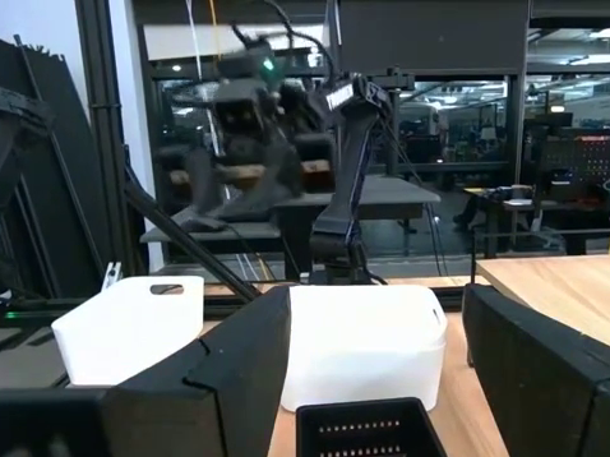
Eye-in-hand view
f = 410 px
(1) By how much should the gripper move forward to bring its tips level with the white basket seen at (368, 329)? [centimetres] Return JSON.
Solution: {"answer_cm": 35.8}
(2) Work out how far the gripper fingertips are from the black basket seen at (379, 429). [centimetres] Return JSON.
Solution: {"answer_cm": 31.2}
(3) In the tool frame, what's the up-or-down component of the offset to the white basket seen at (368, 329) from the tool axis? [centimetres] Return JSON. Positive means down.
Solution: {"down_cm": 25.2}
